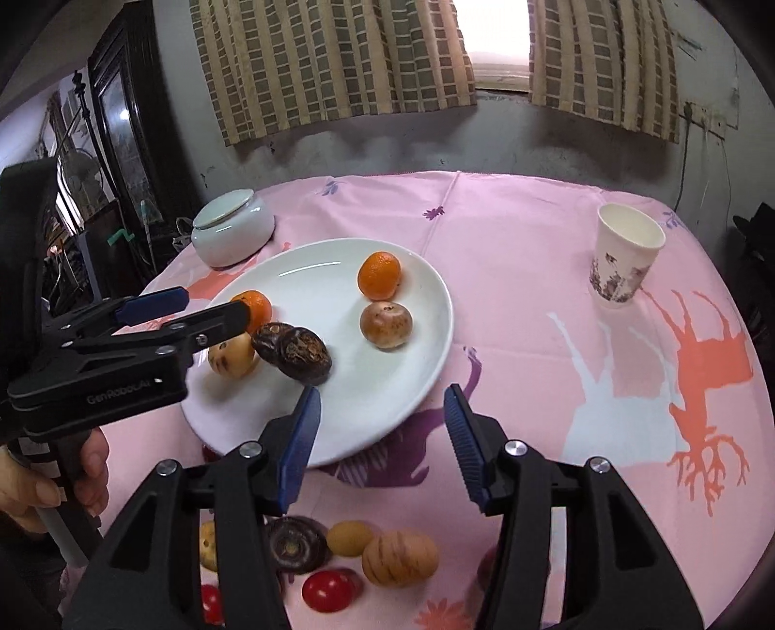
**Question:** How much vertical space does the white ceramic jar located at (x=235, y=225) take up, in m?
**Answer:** 0.074 m

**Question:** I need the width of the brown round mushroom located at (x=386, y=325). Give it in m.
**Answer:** 0.041 m

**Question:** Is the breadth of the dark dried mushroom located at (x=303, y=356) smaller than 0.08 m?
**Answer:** yes

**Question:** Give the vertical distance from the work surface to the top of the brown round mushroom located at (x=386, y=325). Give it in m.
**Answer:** 0.033 m

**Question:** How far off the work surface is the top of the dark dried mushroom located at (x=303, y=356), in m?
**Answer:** 0.036 m

